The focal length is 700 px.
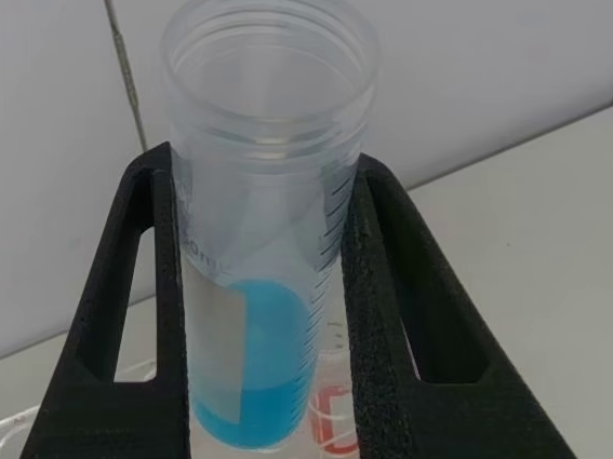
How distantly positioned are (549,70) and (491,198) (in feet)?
0.346

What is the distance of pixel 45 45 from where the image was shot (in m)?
0.326

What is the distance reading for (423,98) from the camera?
1.643 feet

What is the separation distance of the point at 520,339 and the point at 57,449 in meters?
0.431

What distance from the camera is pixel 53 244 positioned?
41.1 cm

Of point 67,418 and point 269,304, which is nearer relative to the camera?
point 67,418

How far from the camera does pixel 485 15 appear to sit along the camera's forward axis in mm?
477

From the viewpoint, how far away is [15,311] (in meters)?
0.429

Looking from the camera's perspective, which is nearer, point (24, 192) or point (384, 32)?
point (24, 192)

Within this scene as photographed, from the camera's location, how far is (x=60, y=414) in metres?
0.074

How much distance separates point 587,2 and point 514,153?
0.128 m

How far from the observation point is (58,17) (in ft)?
1.052

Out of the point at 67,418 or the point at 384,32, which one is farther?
the point at 384,32

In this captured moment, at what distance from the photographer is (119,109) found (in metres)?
0.374

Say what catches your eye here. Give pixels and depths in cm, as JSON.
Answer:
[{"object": "tube", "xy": [258, 259], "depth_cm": 11.8}]

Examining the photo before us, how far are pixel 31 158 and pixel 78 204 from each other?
47mm

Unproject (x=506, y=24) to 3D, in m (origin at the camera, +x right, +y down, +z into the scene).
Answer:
(0.134, -0.141, 0.494)

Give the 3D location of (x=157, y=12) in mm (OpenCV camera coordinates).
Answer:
(-77, -112, 348)
